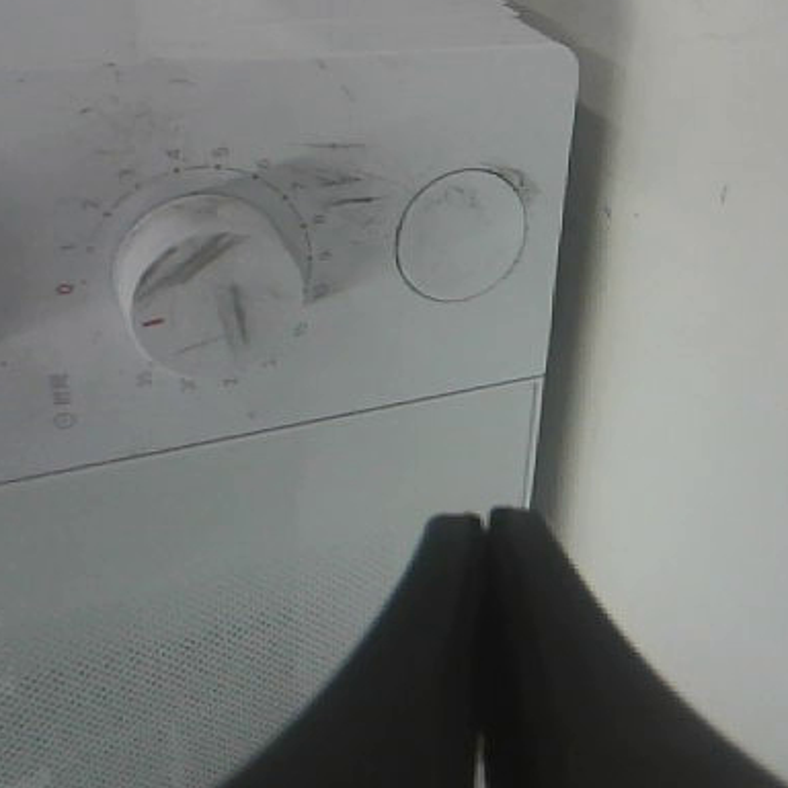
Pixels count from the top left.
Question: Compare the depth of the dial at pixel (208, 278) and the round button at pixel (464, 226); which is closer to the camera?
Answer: The dial is nearer the lens.

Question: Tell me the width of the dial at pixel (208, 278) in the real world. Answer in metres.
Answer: That'd be about 0.035 metres.

